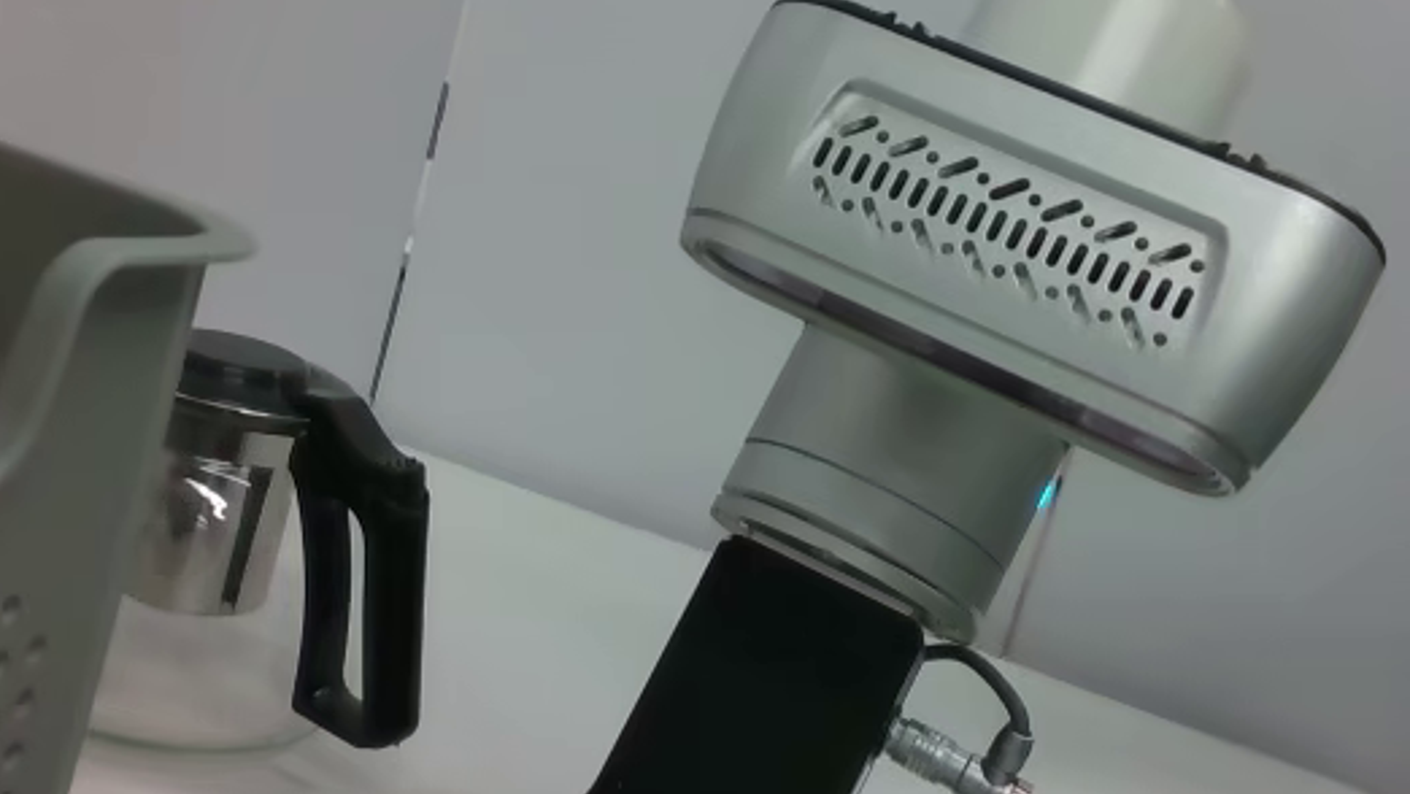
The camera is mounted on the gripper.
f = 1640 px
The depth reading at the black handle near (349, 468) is 49.7 cm.
